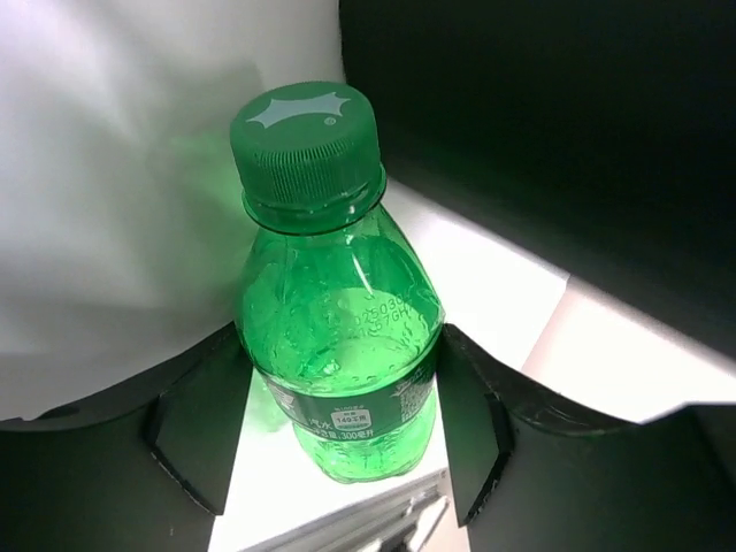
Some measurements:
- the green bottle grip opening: 5 cm
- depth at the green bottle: 11 cm
